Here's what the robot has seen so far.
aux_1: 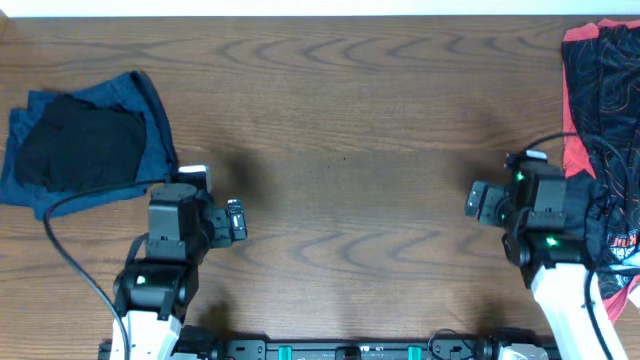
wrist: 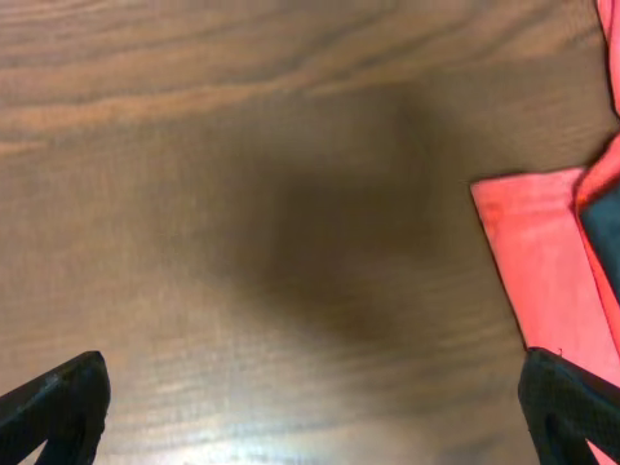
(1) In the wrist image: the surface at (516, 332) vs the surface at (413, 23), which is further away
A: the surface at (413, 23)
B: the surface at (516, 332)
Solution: A
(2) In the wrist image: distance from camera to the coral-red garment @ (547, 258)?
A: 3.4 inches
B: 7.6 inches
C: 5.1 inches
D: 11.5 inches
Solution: B
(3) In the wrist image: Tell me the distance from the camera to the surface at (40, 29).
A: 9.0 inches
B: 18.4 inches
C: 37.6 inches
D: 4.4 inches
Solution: A
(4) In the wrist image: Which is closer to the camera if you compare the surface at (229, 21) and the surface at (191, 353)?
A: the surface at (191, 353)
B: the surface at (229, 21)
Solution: A
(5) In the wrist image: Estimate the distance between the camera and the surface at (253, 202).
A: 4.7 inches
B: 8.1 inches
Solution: B
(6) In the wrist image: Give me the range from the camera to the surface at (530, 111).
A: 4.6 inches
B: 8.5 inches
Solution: B
